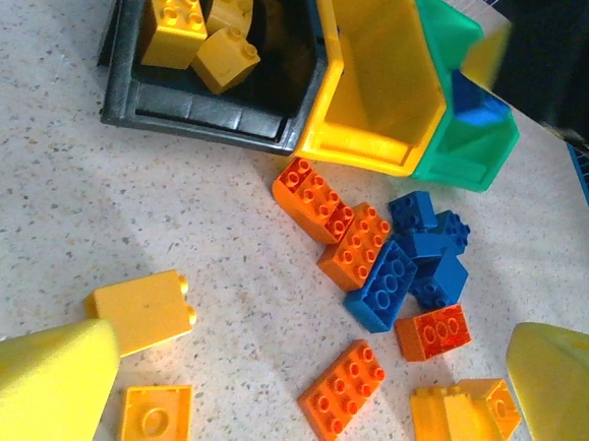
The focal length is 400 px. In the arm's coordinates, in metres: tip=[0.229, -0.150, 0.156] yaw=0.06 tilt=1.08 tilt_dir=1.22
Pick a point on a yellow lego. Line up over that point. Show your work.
Yellow lego: at (146, 309)
Where the gripper would land: (138, 367)
Offset right in the picture ≈ -0.009 m (measured in the arm's xy plane; from this camera angle, the point appears right of the landing spot)
Offset up in the picture ≈ 0.024 m
Picture right, in the arm's axes = (cos(yaw), sin(yaw)) = (cos(0.06), sin(0.06)) = (0.998, 0.060)
Picture up, in the arm's axes = (-sin(yaw), cos(yaw)) = (-0.060, 0.998)
Move = offset right × picture right + offset up × picture up = -0.009 × (0.998, 0.060) + 0.024 × (-0.060, 0.998) = (-0.010, 0.023) m
Target = tip + move = (0.229, -0.150) + (-0.010, 0.023) = (0.219, -0.127) m
Length of the move = √((-0.010)² + 0.023²) = 0.025 m
Lined up already (within 0.02 m)? 0.025 ≥ 0.02, so no
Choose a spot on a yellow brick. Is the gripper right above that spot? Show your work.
Yellow brick: at (226, 59)
Where the gripper would land: (138, 367)
Offset right in the picture ≈ 0.013 m
Offset up in the picture ≈ 0.194 m
Picture right, in the arm's axes = (cos(yaw), sin(yaw)) = (cos(0.06), sin(0.06)) = (0.998, 0.060)
Picture up, in the arm's axes = (-sin(yaw), cos(yaw)) = (-0.060, 0.998)
Move = offset right × picture right + offset up × picture up = 0.013 × (0.998, 0.060) + 0.194 × (-0.060, 0.998) = (0.001, 0.194) m
Target = tip + move = (0.229, -0.150) + (0.001, 0.194) = (0.230, 0.044) m
Length of the move = √(0.001² + 0.194²) = 0.194 m
Lined up (within 0.02 m)? 0.194 ≥ 0.02, so no
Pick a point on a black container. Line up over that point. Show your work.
Black container: at (261, 115)
Where the gripper would land: (138, 367)
Offset right in the picture ≈ 0.035 m
Offset up in the picture ≈ 0.146 m
Picture right, in the arm's axes = (cos(yaw), sin(yaw)) = (cos(0.06), sin(0.06)) = (0.998, 0.060)
Picture up, in the arm's axes = (-sin(yaw), cos(yaw)) = (-0.060, 0.998)
Move = offset right × picture right + offset up × picture up = 0.035 × (0.998, 0.060) + 0.146 × (-0.060, 0.998) = (0.026, 0.148) m
Target = tip + move = (0.229, -0.150) + (0.026, 0.148) = (0.255, -0.002) m
Length of the move = √(0.026² + 0.148²) = 0.150 m
Lined up already (within 0.02 m)? 0.150 ≥ 0.02, so no
